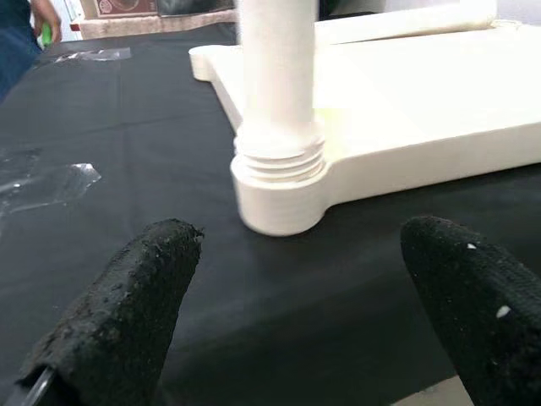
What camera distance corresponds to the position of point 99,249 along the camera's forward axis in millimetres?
201

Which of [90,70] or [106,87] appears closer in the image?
[106,87]

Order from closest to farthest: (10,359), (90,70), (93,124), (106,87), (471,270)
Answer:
(471,270)
(10,359)
(93,124)
(106,87)
(90,70)

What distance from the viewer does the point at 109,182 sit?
0.856 feet

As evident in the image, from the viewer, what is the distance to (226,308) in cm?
16.5

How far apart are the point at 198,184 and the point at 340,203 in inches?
4.12

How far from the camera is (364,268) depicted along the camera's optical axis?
181mm

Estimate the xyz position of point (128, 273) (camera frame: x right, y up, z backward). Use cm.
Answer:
(-2.8, -1.3, -6.7)

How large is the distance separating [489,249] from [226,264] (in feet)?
0.448

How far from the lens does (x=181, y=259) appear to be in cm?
8.7

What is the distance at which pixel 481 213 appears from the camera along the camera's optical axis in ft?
0.696

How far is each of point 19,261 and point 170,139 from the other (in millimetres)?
164

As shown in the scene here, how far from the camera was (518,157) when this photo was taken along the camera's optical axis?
236 mm

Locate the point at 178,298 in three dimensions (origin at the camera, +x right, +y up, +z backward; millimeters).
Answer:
(-24, -24, -87)

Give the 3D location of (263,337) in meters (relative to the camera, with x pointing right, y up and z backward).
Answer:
(-0.005, -0.062, -0.159)

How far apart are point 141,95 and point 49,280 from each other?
11.98 inches

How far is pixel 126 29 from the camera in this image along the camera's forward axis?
3.383ft

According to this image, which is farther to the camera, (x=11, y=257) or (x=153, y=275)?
(x=11, y=257)

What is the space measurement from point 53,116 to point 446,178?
40.1 centimetres

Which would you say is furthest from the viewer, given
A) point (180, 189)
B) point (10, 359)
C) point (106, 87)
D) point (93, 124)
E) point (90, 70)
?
point (90, 70)

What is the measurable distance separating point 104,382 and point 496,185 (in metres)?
0.260

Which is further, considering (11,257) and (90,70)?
(90,70)

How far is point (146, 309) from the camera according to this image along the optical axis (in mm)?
67
